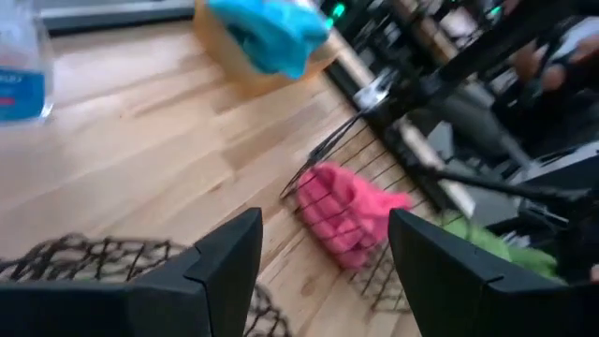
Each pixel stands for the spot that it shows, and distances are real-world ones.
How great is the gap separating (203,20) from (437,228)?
0.535 metres

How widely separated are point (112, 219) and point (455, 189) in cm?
76.9

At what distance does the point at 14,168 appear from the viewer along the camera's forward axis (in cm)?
30.7

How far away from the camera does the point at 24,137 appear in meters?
0.323

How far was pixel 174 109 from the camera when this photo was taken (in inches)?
17.45

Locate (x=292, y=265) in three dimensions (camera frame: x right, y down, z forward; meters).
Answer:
(-0.013, 0.136, 0.438)

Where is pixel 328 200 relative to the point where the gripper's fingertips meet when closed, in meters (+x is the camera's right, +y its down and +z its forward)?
(0.031, 0.025, 0.346)

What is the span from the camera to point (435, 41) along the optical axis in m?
1.453

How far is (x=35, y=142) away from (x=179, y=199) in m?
0.162

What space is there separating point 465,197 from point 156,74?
2.548 ft

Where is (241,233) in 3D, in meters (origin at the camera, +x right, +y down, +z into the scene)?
(-0.016, 0.017, 0.081)

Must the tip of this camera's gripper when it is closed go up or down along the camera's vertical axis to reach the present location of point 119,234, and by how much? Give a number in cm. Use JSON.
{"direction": "down", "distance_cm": 5.1}

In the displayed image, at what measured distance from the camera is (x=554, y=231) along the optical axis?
1.604ft

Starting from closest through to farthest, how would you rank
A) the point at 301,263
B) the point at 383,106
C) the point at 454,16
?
the point at 301,263 < the point at 383,106 < the point at 454,16

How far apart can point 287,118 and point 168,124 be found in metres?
0.222

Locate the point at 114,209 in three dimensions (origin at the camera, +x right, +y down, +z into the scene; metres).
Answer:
(-0.212, 0.043, 0.341)

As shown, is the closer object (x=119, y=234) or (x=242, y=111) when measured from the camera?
(x=119, y=234)

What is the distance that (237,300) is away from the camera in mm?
77

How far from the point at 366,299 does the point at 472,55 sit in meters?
0.481

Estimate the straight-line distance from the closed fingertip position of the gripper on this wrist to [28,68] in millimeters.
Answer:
330

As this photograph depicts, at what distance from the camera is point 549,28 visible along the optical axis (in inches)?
19.54

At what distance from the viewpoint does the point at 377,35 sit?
2.516 m

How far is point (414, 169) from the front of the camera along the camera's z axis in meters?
0.707

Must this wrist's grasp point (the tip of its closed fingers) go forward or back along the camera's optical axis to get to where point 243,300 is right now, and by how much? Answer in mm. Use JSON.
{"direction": "back", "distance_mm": 27}

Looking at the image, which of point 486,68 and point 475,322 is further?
point 486,68

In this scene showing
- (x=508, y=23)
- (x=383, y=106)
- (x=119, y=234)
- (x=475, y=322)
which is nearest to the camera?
(x=475, y=322)

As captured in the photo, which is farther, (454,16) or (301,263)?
(454,16)
